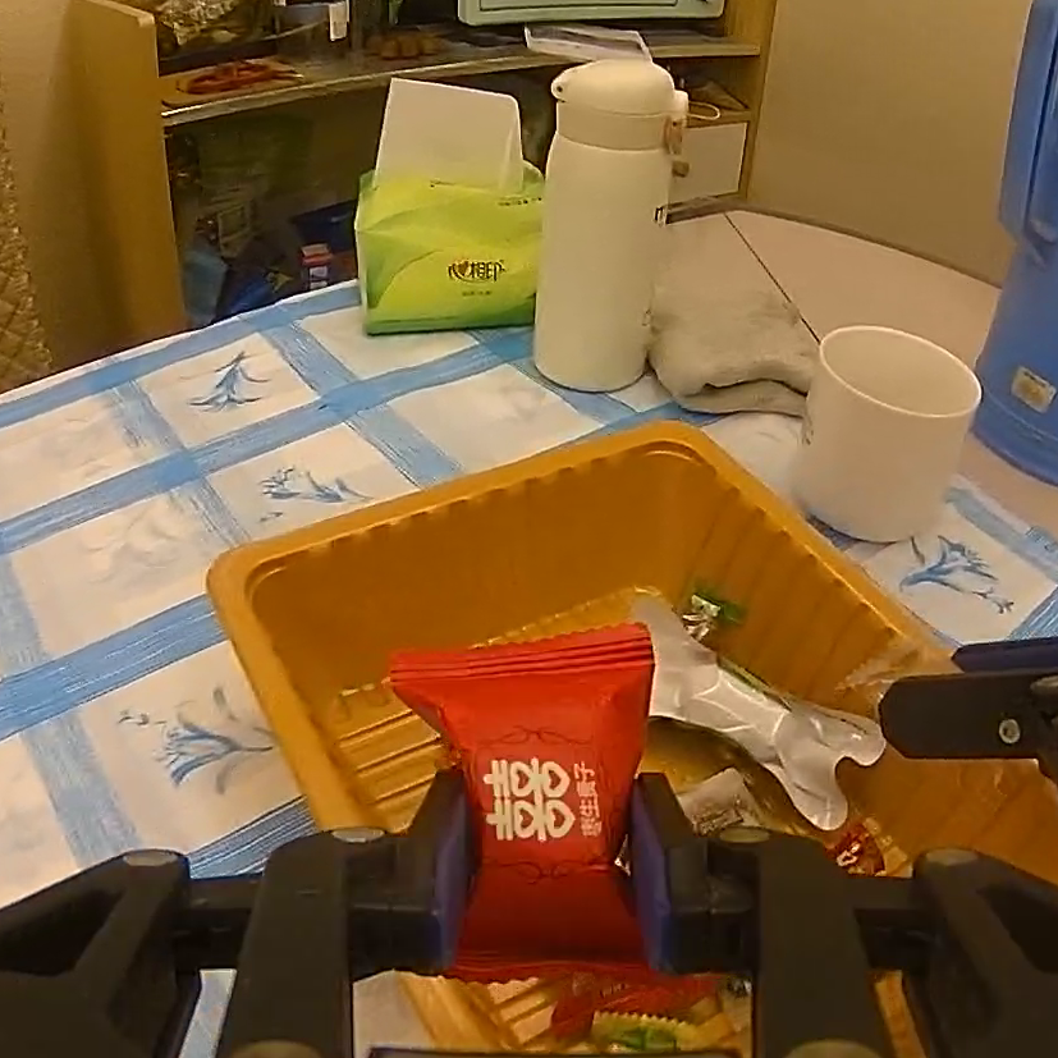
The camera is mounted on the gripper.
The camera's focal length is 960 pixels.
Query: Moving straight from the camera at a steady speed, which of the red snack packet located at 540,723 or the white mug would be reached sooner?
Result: the red snack packet
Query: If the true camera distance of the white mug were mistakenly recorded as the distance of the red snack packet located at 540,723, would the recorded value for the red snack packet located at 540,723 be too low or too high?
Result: too high
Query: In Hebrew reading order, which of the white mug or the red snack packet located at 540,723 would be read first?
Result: the white mug
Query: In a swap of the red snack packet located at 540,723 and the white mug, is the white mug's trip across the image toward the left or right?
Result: left
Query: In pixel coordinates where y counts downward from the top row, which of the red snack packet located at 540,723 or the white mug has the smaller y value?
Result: the white mug
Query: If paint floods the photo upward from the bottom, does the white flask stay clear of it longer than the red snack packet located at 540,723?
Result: yes
